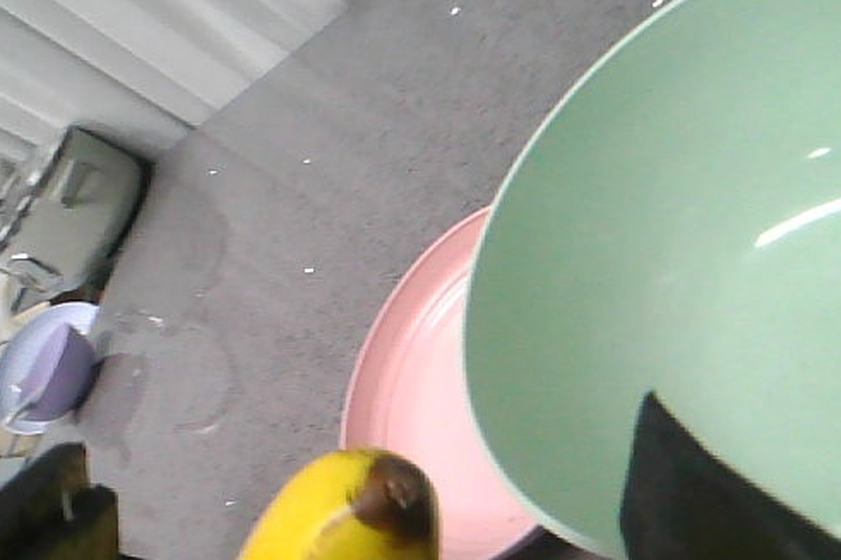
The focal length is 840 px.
Centering the tool tip on the bowl seen at <692, 218> calls for a sideways translation of 12.9 cm to the right.
Centering the tool tip on the plate seen at <413, 387> calls for a sideways translation of 3.3 cm to the right.
